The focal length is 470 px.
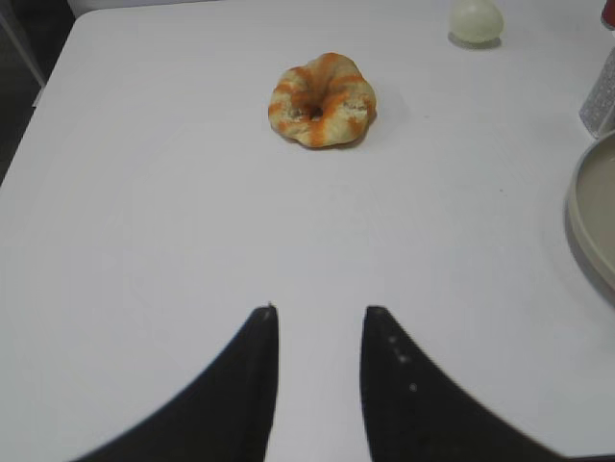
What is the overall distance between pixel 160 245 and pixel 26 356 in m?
0.116

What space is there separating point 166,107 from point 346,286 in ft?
0.879

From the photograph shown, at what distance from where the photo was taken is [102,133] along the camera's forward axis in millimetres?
457

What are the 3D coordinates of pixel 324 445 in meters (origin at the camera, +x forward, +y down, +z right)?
(0.290, 0.140, 0.010)

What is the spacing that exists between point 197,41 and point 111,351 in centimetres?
37.0

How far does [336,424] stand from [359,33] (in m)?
0.429

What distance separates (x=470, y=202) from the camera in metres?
0.396

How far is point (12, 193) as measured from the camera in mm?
411

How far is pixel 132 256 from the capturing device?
37.1cm

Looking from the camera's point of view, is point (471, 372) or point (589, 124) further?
point (589, 124)

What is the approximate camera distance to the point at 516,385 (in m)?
0.308

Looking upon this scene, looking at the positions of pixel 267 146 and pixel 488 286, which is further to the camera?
pixel 267 146

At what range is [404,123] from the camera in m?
0.458

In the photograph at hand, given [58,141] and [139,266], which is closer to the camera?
[139,266]

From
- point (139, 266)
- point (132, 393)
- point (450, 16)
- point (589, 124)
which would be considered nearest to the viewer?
point (132, 393)

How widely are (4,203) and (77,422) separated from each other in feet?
0.681

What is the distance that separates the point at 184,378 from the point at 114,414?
4.7cm

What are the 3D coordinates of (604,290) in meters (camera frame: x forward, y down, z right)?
(0.344, 0.054, 0.214)

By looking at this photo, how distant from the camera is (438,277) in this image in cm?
35.3

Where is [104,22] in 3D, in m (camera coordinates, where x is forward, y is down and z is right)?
(0.583, -0.235, -0.248)

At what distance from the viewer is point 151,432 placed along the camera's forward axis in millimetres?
66

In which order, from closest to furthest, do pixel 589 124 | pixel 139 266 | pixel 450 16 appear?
pixel 139 266 → pixel 589 124 → pixel 450 16

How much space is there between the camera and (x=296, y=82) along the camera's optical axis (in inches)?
17.47
